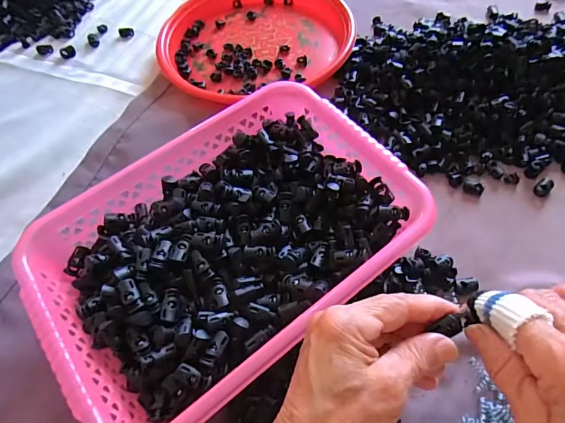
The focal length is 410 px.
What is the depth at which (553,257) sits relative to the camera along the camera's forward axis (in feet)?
1.261

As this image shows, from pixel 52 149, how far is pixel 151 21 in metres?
0.255

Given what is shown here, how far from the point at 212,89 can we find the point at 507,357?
1.399ft

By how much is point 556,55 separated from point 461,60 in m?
0.111

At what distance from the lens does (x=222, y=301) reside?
13.28 inches

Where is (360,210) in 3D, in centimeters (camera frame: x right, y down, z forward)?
(7.0, -0.1, 36.2)

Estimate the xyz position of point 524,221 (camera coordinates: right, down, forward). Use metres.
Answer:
(0.247, 0.010, 0.408)

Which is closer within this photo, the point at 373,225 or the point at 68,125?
the point at 373,225

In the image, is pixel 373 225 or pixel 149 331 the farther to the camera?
pixel 373 225

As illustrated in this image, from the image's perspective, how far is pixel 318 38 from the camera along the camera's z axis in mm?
549

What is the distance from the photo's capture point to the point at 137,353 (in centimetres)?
31.8

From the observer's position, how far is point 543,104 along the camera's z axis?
1.444ft

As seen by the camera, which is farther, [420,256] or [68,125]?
[68,125]

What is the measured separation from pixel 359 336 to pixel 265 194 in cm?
19.5

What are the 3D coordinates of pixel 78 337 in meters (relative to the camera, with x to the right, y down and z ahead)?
(-0.157, 0.097, 0.325)

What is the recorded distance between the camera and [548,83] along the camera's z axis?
44.3 cm

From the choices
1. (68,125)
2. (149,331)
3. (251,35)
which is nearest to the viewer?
(149,331)

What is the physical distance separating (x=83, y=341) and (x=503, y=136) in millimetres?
453

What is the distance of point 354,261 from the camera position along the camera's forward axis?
333 millimetres

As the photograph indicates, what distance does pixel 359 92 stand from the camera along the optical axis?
0.486 m

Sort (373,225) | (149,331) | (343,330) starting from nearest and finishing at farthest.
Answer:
1. (343,330)
2. (149,331)
3. (373,225)

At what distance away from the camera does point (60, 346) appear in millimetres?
306

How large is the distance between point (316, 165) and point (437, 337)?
21.0 cm
